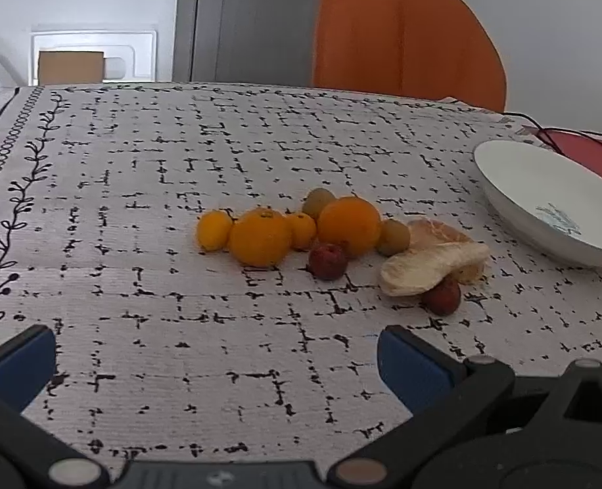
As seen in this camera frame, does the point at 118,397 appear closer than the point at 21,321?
Yes

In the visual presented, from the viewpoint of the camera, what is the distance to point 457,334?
290 mm

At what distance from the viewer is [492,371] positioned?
93 mm

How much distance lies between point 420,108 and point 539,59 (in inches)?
31.18

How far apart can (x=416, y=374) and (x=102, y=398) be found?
150mm

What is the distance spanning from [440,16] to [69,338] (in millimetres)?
968

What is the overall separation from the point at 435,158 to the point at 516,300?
216 millimetres

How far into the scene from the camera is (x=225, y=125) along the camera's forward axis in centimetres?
47.5

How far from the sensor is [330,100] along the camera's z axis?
60.1 centimetres

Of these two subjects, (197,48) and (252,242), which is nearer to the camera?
(252,242)

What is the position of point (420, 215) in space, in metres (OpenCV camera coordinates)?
(0.100, -0.023, 0.400)

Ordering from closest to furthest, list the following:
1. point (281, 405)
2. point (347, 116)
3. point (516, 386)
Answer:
point (516, 386)
point (281, 405)
point (347, 116)

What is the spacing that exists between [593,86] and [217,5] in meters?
1.269

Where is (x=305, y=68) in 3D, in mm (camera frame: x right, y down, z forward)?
(33, -683, 1831)

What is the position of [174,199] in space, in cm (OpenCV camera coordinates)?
(-9.0, -3.2, 34.1)

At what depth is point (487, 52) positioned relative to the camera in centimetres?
93.8

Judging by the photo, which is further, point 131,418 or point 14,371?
point 131,418

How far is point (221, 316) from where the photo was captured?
268mm

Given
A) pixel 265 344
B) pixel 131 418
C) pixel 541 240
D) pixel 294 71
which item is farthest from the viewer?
pixel 294 71

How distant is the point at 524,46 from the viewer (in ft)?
3.998

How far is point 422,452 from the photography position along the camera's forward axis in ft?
0.225

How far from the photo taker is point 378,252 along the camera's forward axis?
34.5cm

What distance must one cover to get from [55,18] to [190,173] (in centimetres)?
149.7
